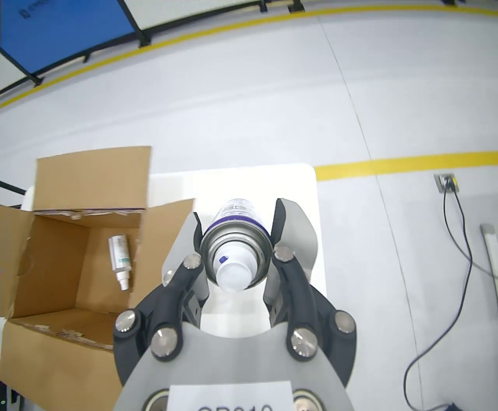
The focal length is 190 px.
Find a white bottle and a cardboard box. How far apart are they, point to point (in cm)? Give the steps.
White bottle: at (118, 246), depth ≈ 45.7 cm
Cardboard box: at (63, 297), depth ≈ 44.4 cm
Offset in the image plane ≈ 18.9 cm
Depth offset = 45.7 - 44.4 = 1.3 cm
Distance = sqrt(offset in the image plane^2 + depth offset^2) = sqrt(18.9^2 + 1.3^2) = 18.9 cm
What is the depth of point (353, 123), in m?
1.209
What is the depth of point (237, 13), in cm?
173.0
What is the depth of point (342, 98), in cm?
127.1
